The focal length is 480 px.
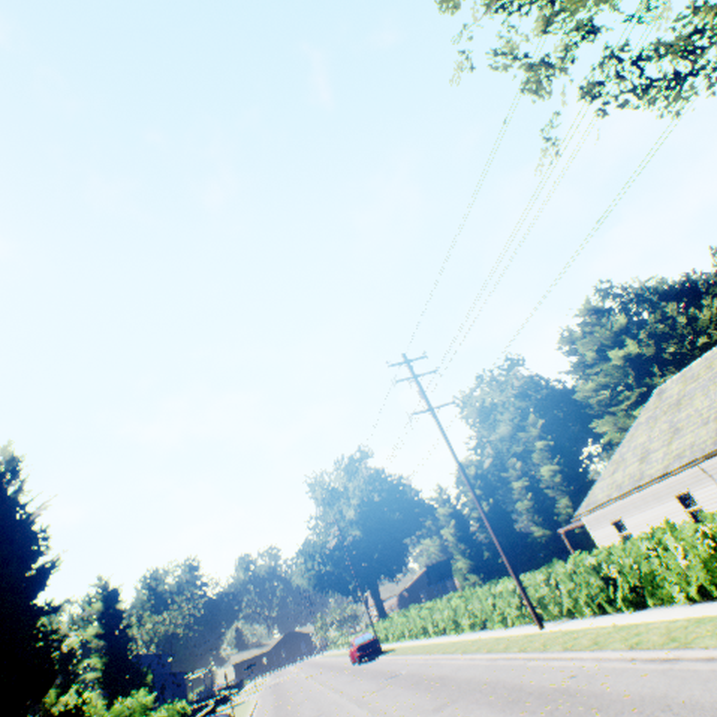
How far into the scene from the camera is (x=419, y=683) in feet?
54.5

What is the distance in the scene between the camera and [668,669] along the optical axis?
8711 mm

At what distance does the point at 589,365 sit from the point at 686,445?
3772cm

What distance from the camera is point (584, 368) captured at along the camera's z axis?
59.5 m

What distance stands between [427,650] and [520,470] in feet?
117

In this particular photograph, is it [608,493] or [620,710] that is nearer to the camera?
[620,710]

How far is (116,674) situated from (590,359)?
62.1 meters

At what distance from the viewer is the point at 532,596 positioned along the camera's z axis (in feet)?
64.0

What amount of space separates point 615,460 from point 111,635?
169 ft

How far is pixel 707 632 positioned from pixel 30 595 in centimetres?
1586

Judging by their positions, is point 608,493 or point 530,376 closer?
point 608,493

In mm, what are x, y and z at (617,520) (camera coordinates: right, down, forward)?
(14002, 8893, 27973)

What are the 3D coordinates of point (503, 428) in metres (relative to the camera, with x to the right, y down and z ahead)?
(18.98, 9.45, 66.51)

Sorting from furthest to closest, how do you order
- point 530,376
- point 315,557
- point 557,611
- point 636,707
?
point 530,376 → point 315,557 → point 557,611 → point 636,707

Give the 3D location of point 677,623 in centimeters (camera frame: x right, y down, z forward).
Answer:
(680, 573, 1116)

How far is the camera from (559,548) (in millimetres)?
52777

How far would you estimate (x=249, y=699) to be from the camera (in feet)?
133

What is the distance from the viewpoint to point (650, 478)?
24584mm

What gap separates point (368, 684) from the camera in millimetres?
21172

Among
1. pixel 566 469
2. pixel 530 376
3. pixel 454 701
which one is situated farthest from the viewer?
pixel 530 376

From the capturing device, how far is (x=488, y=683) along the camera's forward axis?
12.7m

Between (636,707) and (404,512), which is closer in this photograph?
(636,707)

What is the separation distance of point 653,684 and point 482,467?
208 feet
